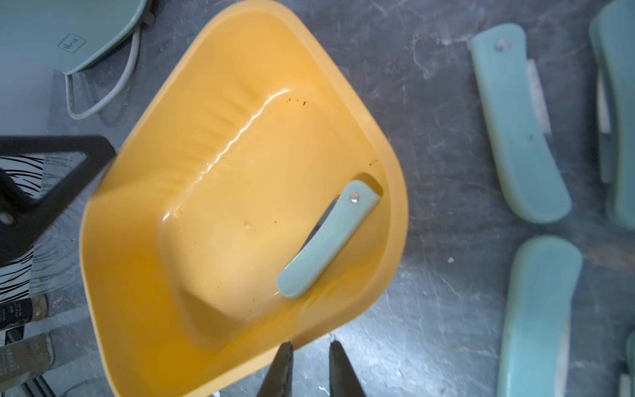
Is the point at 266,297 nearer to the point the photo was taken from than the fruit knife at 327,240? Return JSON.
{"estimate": false}
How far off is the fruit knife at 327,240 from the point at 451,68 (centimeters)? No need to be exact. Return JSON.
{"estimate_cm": 13}
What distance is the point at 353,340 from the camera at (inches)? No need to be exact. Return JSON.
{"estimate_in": 6}
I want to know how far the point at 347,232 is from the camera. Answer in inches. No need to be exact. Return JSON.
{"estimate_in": 6}
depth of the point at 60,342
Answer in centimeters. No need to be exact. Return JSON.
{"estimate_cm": 37}
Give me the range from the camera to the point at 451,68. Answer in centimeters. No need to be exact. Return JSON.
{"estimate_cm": 14}
